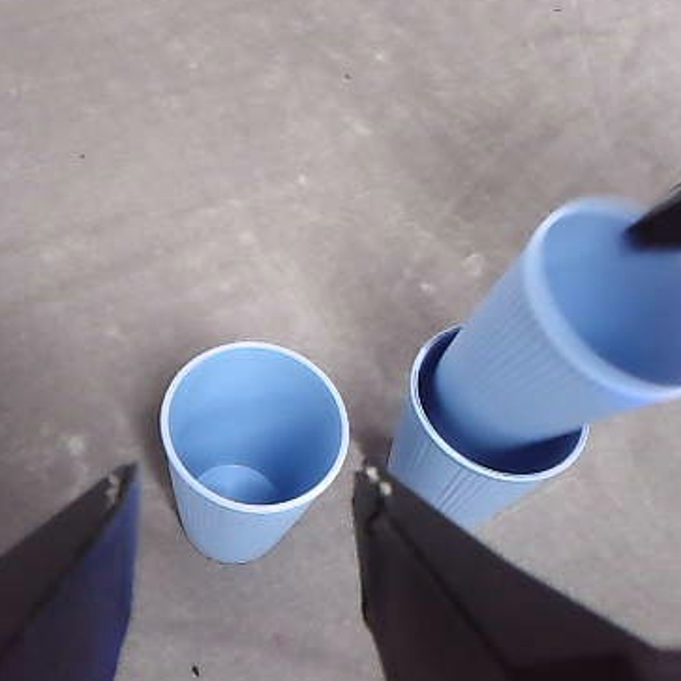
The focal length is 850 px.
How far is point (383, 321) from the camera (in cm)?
54.9
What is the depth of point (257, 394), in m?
0.426
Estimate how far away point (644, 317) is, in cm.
35.8
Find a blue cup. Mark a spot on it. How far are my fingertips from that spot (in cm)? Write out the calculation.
Where the fingertips would meet: at (255, 522), depth ≈ 12.3 cm
Blue cup: at (595, 327), depth ≈ 38.0 cm
Forward = object depth - fingertip depth = 38.0 - 12.3 = 25.7 cm
Right of the fingertips ≈ 15.3 cm
Down from the fingertips ≈ -2.6 cm
Total distance = sqrt(forward^2 + right^2 + down^2) = sqrt(25.7^2 + 15.3^2 + (-2.6)^2) = 30.0 cm
